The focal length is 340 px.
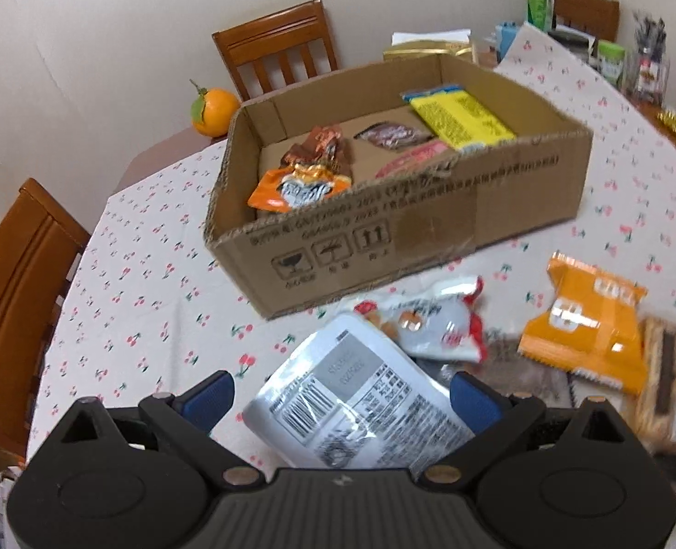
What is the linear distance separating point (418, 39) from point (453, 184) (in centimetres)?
39.6

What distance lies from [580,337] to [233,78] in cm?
119.2

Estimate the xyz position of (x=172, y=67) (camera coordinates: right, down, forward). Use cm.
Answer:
(-58.6, -74.6, 95.4)

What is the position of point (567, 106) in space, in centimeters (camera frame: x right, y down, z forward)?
(28.8, -21.9, 32.5)

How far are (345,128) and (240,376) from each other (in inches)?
11.15

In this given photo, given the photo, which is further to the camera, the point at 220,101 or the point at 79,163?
the point at 79,163

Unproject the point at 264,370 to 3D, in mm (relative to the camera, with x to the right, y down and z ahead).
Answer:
(-46, 59, 202)

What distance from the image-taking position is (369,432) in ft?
0.44

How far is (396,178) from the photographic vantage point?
165 millimetres

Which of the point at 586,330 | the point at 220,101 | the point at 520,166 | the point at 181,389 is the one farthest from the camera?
the point at 220,101

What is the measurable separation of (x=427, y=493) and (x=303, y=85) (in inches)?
14.95

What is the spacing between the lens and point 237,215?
0.23 metres

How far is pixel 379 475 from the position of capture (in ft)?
0.19

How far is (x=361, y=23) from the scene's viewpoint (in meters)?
0.98

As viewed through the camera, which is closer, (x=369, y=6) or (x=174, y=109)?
(x=369, y=6)

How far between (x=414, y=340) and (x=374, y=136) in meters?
0.23

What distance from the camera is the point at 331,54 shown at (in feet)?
3.25

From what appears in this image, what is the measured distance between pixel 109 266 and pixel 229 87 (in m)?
1.00

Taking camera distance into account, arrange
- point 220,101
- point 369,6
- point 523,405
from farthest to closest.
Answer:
point 369,6 > point 220,101 > point 523,405

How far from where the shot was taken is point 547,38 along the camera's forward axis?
34.3 centimetres

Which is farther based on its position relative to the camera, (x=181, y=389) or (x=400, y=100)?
(x=400, y=100)

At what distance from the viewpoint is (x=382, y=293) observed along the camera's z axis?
0.22 metres

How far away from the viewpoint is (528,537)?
0.04 metres
